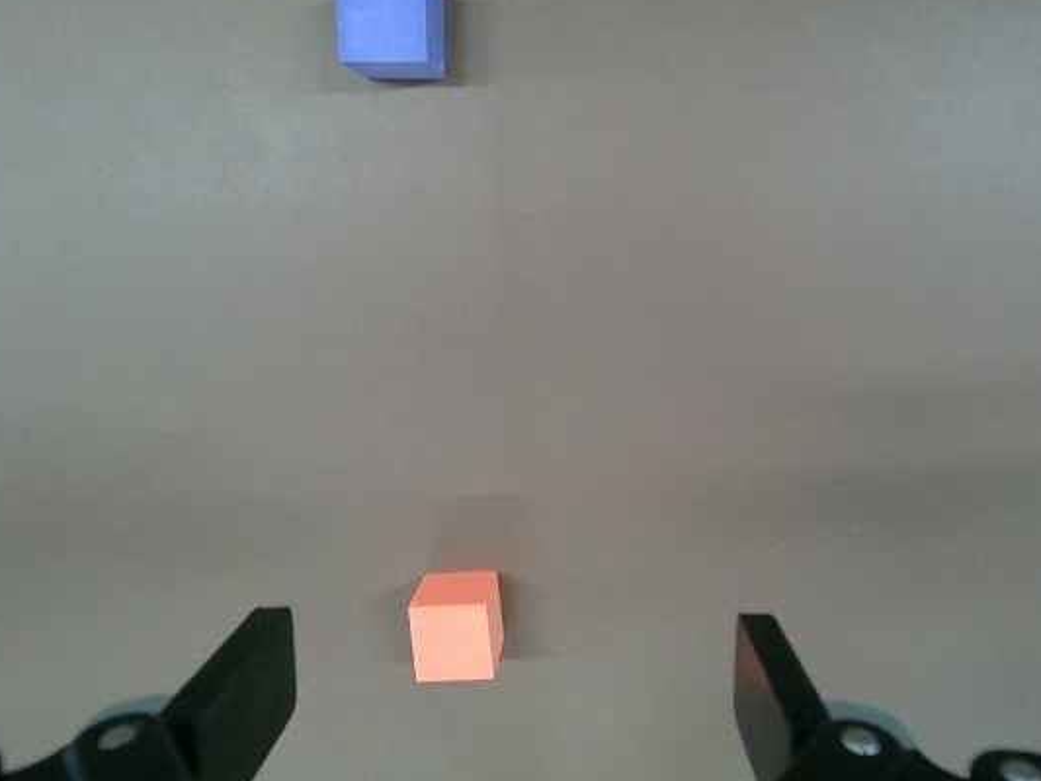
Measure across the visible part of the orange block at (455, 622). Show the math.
Physical span ≈ 8.2 cm
Edges: (453, 573), (459, 682)
Span in pixels = sqrt((459 - 453)^2 + (682 - 573)^2) = 109 px
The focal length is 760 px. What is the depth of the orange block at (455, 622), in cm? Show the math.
Distance = focal length * physical span / span in pixels = 760 * 8.2 / 109 = 57.2 cm
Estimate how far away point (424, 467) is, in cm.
61.1
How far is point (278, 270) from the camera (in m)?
0.59
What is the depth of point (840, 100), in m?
0.56
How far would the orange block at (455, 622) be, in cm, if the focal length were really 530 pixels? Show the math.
Distance = focal length * physical span / span in pixels = 530 * 8.2 / 109 = 39.9 cm
